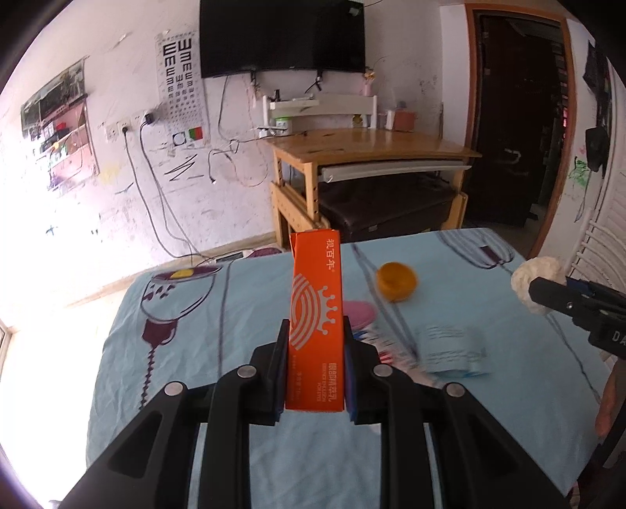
<question>The tall orange carton width?</question>
<answer>2.4 centimetres</answer>
<question>Which sits in front relative to the camera, the tall orange carton or the wooden desk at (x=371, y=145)?
(A) the wooden desk
(B) the tall orange carton</question>
<answer>B</answer>
<question>So how far away from us is the blue tablecloth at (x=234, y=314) in this picture?
(A) 13.7 centimetres
(B) 22.2 centimetres</question>
<answer>B</answer>
